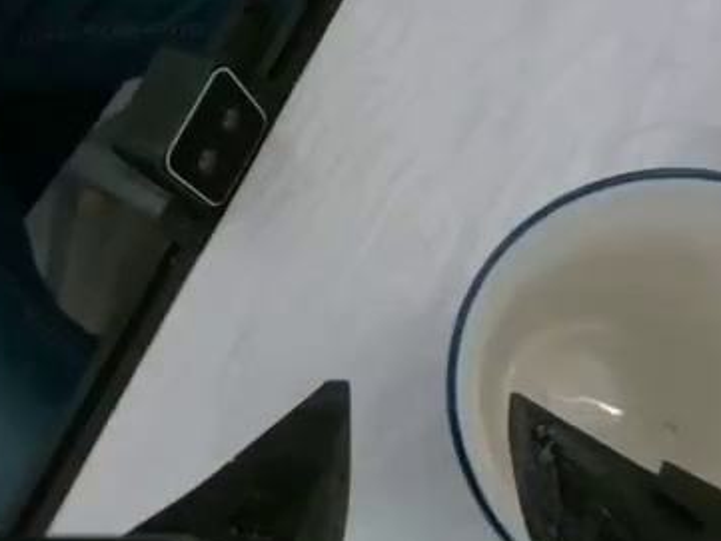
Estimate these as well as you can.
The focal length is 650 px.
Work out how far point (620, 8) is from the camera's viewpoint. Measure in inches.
10.0 inches
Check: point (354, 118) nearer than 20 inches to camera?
Yes
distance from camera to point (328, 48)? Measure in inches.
10.8 inches
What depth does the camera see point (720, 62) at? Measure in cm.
24.2 centimetres
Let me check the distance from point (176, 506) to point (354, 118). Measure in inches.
8.6 inches
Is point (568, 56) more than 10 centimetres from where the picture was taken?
Yes
